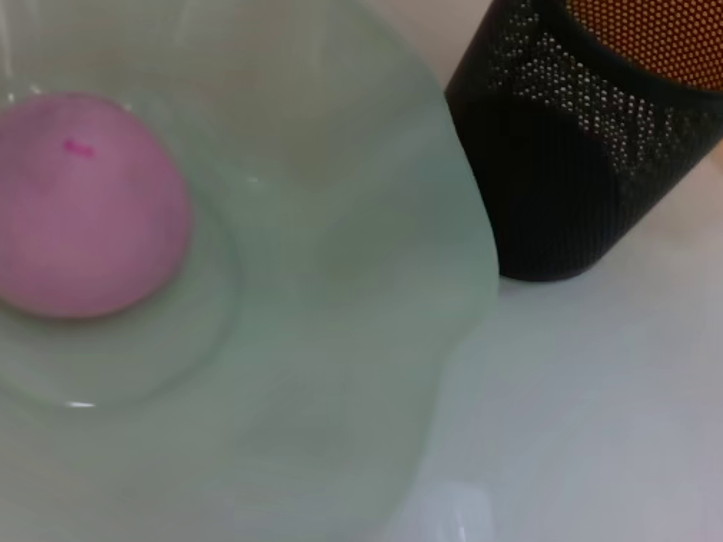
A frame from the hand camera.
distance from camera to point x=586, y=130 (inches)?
9.9

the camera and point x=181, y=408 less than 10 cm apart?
No

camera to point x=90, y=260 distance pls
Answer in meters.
0.235

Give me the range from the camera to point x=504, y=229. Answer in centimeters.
29.5

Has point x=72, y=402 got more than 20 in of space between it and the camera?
No

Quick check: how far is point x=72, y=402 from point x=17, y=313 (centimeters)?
3.2

